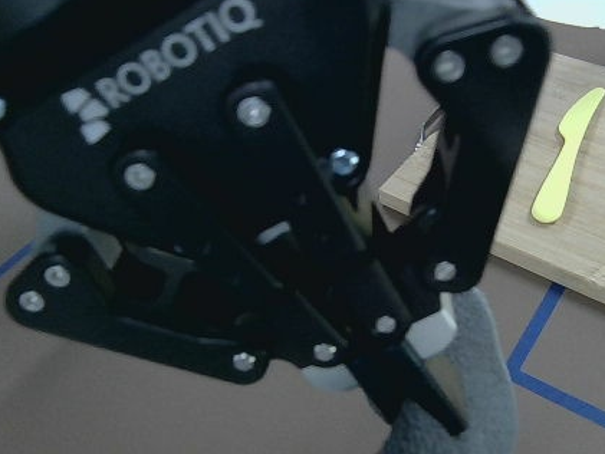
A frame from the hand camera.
deeper object, the spot at (217, 255) vs the spot at (450, 91) - the spot at (217, 255)
the spot at (309, 404) z distance from camera - 43.5 centimeters
measured depth of the spot at (282, 188) - 12.7 centimeters
depth reading for the spot at (301, 71) - 11.7 centimeters
range to the spot at (345, 378) - 15.8 centimeters
